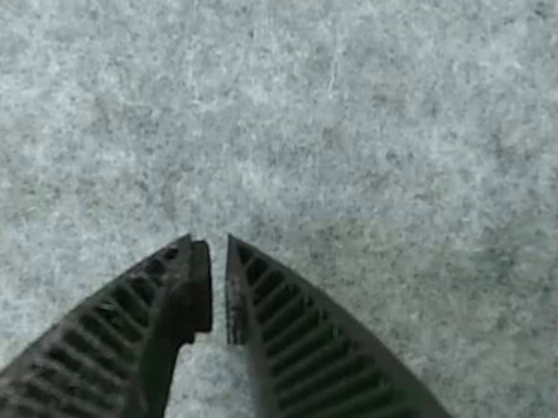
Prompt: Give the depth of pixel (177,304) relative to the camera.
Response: approximately 11.6 cm

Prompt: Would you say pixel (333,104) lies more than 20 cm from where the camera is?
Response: nope

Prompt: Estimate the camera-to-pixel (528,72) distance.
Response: approximately 14.1 cm

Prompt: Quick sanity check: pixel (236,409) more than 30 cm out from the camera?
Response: nope

